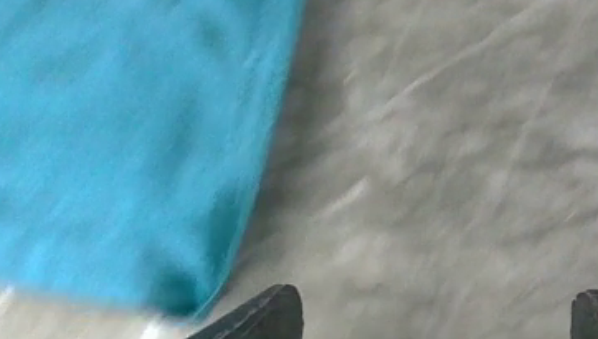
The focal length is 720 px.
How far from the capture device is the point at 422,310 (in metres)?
0.194

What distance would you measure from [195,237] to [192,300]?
1.6cm

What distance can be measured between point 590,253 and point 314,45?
3.76 inches

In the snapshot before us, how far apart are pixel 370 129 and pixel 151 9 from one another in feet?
0.210

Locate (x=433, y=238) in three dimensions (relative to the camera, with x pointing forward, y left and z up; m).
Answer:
(0.194, -0.037, -0.019)

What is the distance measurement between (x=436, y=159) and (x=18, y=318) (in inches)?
4.58

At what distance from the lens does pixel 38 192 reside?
0.202 m

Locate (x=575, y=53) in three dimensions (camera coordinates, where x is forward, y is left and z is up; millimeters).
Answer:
(191, -77, 33)

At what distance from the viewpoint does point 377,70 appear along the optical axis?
196mm

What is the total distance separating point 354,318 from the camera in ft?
0.643

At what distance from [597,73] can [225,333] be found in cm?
13.0

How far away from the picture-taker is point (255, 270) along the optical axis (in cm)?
19.8

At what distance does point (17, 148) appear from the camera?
203mm

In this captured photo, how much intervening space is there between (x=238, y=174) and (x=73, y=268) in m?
0.049

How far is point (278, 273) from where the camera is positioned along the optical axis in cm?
19.8

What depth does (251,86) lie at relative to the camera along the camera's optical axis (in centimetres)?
19.6

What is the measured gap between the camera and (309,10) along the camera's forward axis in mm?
198

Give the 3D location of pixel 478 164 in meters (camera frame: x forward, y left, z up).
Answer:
(0.193, -0.049, 0.002)
